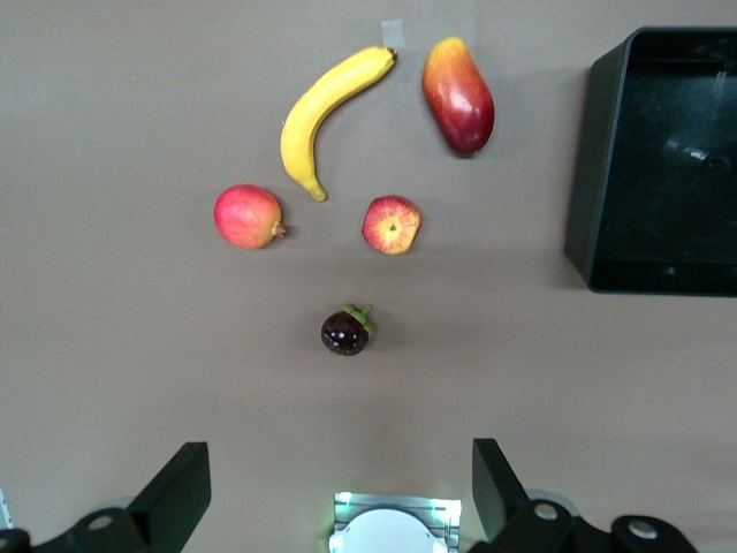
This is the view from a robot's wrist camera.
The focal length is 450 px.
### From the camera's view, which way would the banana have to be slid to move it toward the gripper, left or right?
right

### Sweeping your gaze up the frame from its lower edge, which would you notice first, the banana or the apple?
the apple

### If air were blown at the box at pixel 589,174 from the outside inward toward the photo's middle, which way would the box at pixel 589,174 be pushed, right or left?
left

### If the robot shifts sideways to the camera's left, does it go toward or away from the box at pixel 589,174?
away from

